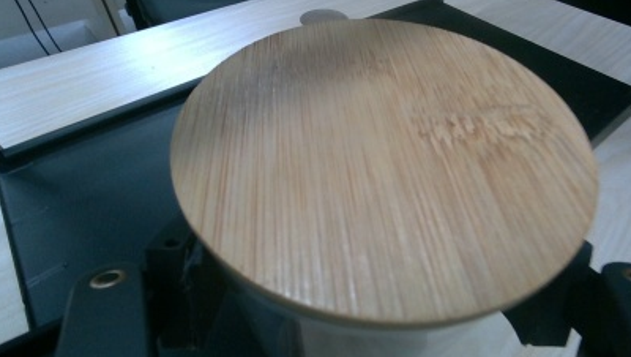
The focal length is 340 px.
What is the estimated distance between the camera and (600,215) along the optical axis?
19.4 cm

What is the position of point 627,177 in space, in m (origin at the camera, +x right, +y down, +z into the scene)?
(0.197, 0.000, 0.214)

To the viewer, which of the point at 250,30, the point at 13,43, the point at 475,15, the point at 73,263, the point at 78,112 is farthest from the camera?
the point at 13,43

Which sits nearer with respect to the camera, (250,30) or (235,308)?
(235,308)

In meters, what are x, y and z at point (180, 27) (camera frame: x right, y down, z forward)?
(-0.132, -0.148, 0.335)

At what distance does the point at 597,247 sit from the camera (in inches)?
7.10

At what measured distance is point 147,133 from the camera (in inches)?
8.53

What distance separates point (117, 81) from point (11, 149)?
102 millimetres

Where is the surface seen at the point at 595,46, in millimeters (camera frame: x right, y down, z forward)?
(269, -126, 325)

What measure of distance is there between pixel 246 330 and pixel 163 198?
8.6cm

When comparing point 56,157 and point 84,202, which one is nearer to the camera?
point 84,202

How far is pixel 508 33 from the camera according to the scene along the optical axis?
31.3 centimetres

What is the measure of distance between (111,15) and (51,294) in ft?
4.423

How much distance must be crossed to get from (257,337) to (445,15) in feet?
1.096

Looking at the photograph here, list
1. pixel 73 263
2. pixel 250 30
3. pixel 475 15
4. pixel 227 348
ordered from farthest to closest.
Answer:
pixel 475 15
pixel 250 30
pixel 73 263
pixel 227 348

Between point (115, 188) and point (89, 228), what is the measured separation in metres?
0.026

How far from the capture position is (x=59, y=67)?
28.7cm

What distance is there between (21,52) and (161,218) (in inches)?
62.59

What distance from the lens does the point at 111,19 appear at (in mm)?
1197

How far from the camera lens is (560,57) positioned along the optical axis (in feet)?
0.944

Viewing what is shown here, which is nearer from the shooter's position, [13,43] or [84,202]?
[84,202]

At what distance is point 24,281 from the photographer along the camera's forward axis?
0.500 ft

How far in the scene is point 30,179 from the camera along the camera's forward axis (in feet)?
0.624
